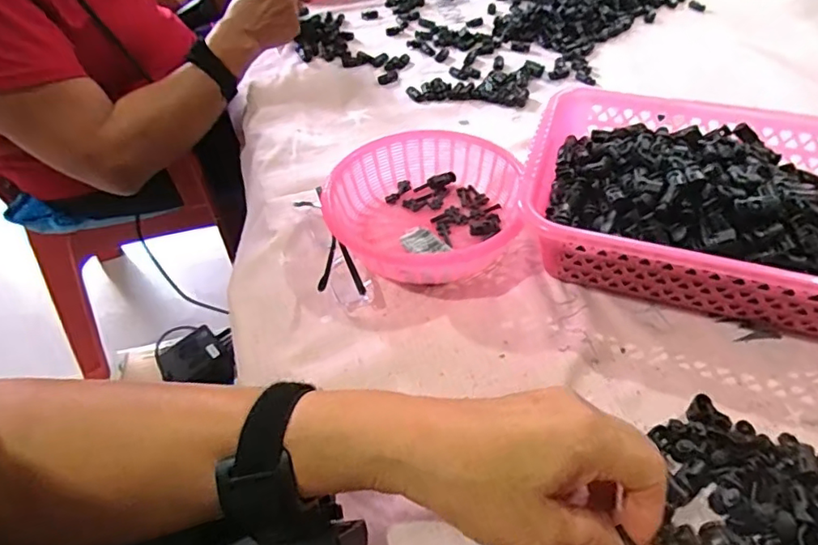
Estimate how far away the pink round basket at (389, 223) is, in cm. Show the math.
Opposite edges: (321, 206), (520, 206)
True size ≈ 17.2 cm
Size in pixels = 520 - 321 = 199 px
Focal length ≈ 540 px
Depth = focal length * true size / size in pixels = 540 * 17.2 / 199 = 46.7 cm
